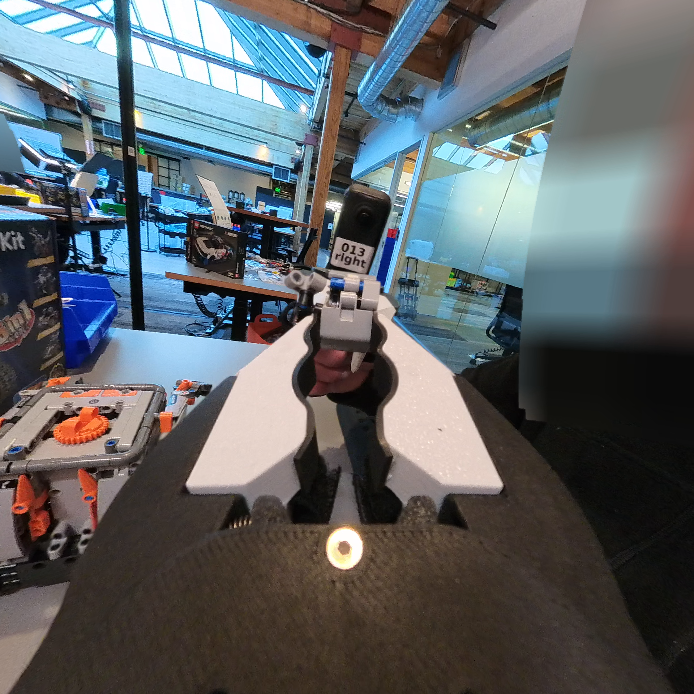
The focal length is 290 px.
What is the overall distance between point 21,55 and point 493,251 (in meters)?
7.578

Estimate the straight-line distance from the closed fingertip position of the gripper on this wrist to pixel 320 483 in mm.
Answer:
262

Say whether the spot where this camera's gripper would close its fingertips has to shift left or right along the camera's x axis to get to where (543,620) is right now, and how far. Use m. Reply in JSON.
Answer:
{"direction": "right", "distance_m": 0.028}

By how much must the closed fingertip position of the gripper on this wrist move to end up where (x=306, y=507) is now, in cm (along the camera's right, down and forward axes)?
(-4.3, 18.5, 15.6)

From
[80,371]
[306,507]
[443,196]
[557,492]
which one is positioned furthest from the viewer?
[443,196]

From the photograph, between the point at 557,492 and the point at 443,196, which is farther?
the point at 443,196

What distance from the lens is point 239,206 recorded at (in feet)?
8.433

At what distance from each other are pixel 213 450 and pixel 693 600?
0.998 ft

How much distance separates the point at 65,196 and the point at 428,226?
3.590 meters

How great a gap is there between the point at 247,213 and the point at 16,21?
237.46 inches

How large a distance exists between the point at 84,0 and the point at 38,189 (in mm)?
4681

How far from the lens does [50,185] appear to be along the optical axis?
2.220 metres

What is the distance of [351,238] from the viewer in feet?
0.927

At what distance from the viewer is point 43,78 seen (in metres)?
4.861

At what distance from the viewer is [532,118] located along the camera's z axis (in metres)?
2.803

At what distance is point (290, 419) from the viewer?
78 mm

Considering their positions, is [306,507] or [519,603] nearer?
[519,603]

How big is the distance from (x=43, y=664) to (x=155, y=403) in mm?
237

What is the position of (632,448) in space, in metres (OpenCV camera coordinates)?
(0.240, 0.086, 0.245)

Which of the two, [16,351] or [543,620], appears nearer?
[543,620]

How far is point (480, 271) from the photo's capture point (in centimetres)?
284.3

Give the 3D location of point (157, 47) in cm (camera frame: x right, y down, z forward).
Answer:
(-325.1, -513.5, 499.3)

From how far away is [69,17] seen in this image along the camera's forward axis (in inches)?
181.53

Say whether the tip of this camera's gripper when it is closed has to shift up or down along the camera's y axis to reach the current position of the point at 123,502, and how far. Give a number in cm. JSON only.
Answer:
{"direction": "down", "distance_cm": 4.7}

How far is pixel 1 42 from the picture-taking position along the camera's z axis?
441.8 centimetres

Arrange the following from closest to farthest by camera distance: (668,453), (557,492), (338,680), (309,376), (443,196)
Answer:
(338,680)
(557,492)
(309,376)
(668,453)
(443,196)

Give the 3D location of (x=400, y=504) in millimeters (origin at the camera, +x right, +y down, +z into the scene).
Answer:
(58, 171, 316)
